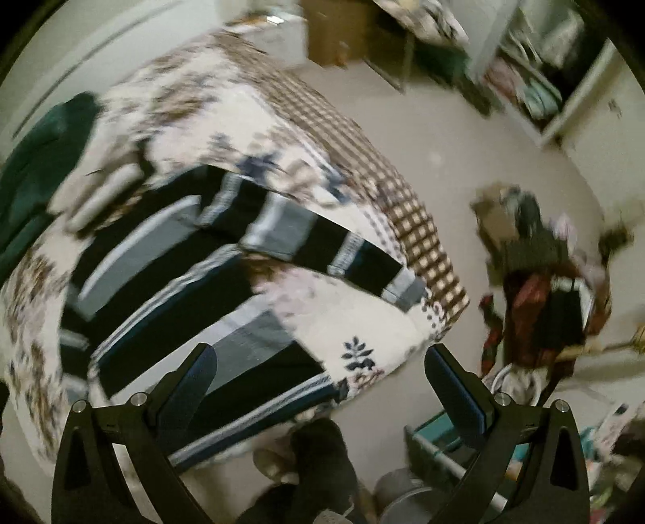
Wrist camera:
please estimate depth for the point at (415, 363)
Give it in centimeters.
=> 80.7 centimeters
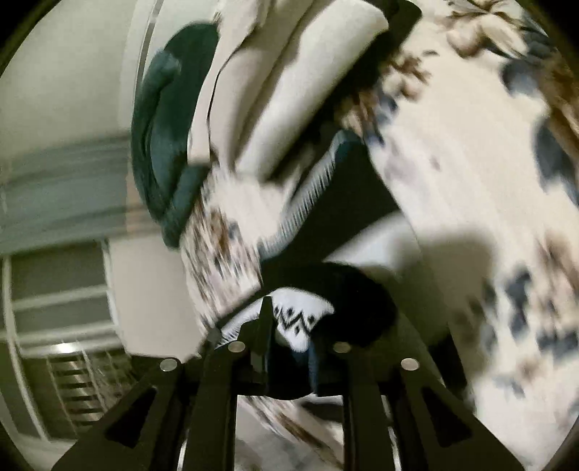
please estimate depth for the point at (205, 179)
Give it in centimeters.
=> 51.4 centimeters
